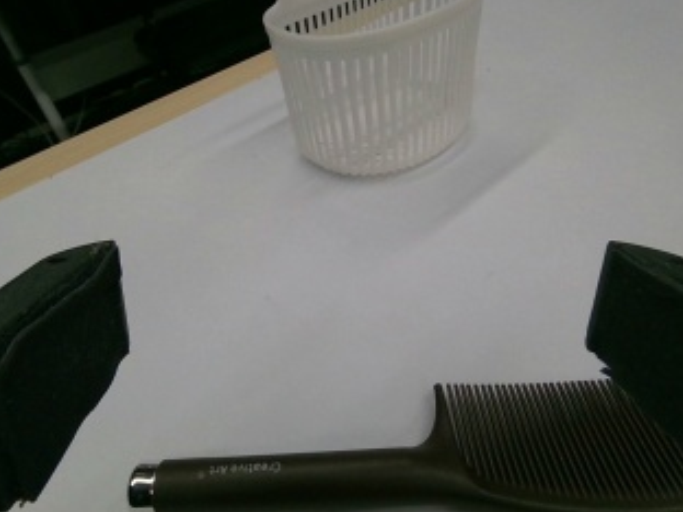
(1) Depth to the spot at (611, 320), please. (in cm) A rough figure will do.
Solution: 9 cm
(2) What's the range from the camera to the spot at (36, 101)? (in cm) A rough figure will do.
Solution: 154 cm
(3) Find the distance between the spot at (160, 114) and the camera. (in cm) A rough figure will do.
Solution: 46 cm
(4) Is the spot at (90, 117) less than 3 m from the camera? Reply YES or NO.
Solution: YES
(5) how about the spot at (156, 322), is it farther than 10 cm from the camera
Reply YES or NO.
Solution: YES
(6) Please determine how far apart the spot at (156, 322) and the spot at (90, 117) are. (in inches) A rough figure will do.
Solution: 79 in
